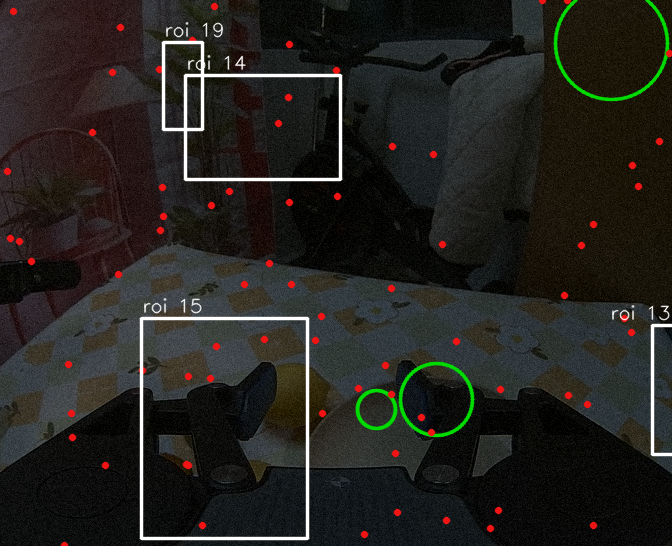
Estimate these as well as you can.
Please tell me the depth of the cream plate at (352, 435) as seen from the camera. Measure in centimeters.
around 27.6 centimetres
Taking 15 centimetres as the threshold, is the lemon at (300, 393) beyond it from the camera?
yes
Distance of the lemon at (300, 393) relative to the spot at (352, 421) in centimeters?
around 5.1 centimetres
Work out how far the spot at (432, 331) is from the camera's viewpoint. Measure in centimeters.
around 40.8 centimetres
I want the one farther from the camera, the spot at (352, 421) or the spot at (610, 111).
the spot at (610, 111)
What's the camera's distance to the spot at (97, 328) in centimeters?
around 42.1 centimetres
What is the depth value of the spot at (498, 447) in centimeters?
around 23.1 centimetres
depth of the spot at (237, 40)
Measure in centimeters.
around 90.5 centimetres
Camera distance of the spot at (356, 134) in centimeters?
around 117.1 centimetres
